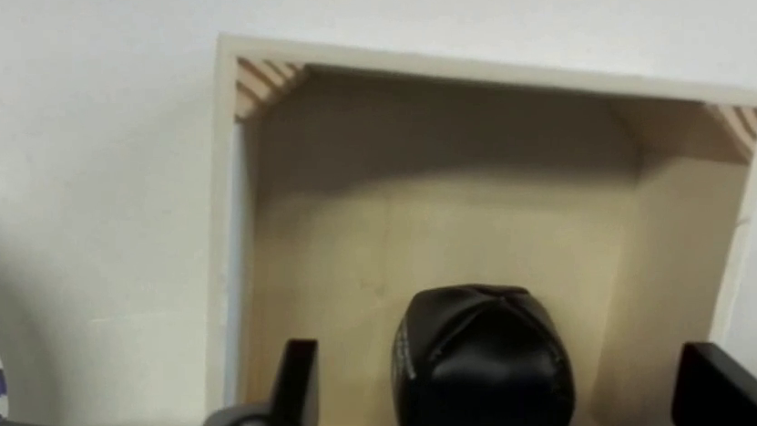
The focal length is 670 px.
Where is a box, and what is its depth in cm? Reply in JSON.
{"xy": [422, 172], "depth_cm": 21.7}
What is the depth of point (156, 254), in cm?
22.1
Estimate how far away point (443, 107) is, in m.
0.211
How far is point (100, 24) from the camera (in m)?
0.200
